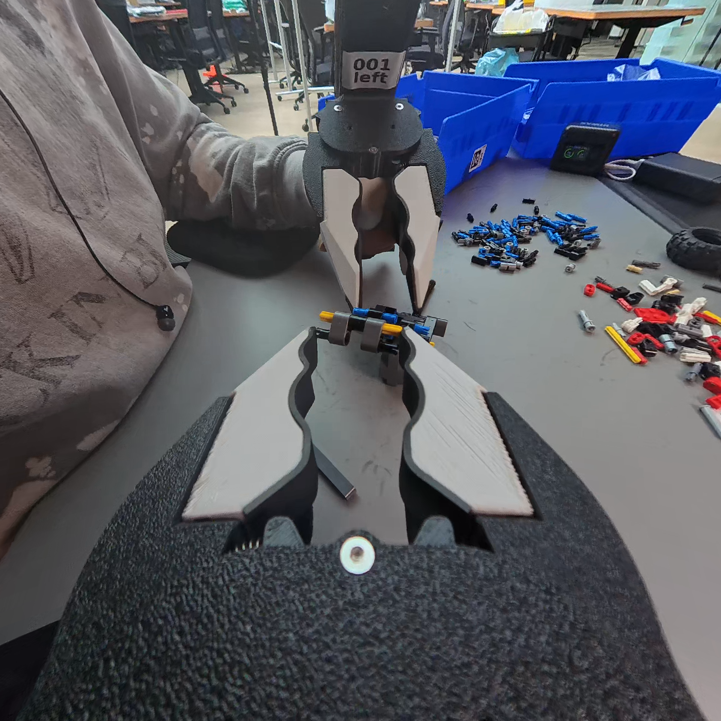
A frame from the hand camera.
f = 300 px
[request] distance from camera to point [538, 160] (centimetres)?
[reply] Roughly 53.5 centimetres.
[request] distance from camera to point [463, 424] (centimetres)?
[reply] Roughly 8.3 centimetres.
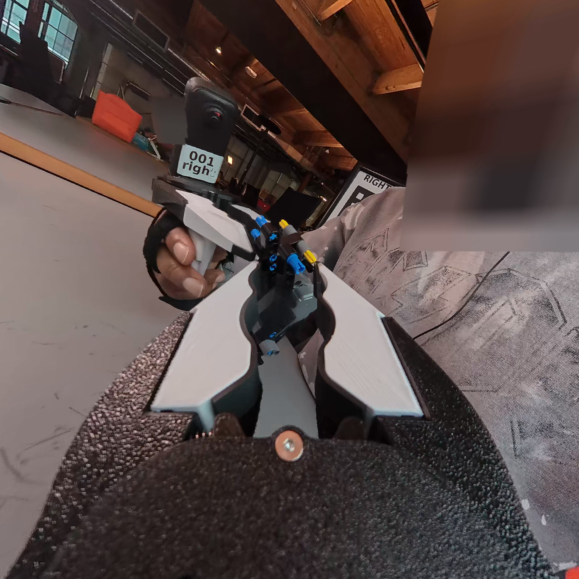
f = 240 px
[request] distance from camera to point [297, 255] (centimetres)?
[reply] Roughly 13.6 centimetres.
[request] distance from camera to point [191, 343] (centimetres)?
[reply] Roughly 8.1 centimetres.
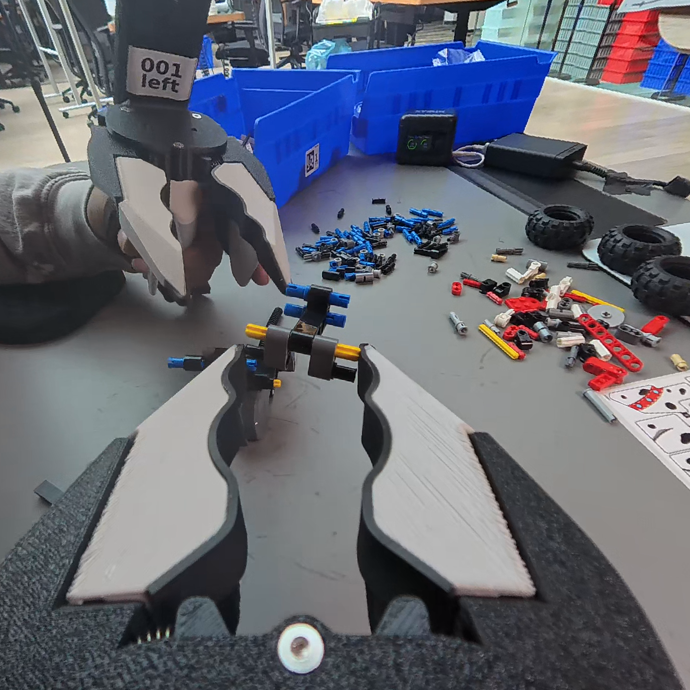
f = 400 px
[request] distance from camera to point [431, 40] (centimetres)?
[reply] Roughly 515.8 centimetres.
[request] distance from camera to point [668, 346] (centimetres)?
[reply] Roughly 30.8 centimetres.
